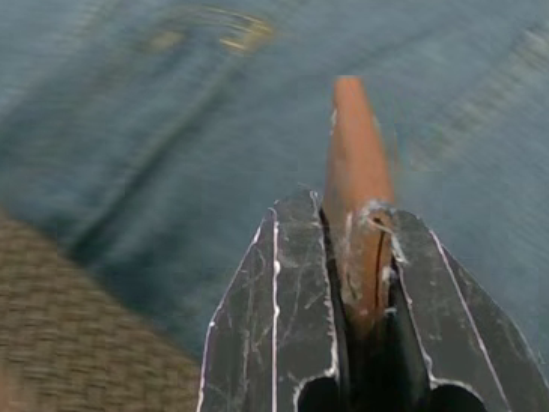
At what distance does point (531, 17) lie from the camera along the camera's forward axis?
21.2 centimetres

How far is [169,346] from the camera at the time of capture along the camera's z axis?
16.8cm

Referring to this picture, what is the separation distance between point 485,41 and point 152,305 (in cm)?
14.9

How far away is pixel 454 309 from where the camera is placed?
69 mm

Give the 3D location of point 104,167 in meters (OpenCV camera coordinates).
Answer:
(-0.060, -0.014, 0.211)

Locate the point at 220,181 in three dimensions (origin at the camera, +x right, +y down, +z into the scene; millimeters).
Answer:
(-18, -8, 203)

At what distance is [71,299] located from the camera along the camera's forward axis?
171 millimetres

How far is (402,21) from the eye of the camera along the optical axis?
219mm

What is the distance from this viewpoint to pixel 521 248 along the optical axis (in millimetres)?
180

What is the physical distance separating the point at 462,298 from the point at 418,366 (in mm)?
12

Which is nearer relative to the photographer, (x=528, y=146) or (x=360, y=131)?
(x=360, y=131)

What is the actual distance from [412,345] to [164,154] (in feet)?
0.514

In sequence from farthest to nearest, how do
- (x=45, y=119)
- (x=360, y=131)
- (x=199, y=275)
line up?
(x=45, y=119) → (x=199, y=275) → (x=360, y=131)

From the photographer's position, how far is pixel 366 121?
0.090 meters

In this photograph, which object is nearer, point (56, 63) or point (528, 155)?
point (528, 155)

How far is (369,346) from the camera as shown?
7.3 centimetres

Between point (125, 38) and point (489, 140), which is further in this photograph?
point (125, 38)

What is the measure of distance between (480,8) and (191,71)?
113mm

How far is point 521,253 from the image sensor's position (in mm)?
179

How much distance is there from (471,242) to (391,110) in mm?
54

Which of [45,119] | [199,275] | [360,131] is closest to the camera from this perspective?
[360,131]

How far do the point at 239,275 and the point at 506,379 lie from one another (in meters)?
0.033

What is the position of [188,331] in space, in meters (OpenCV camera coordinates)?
(-0.025, 0.037, 0.179)
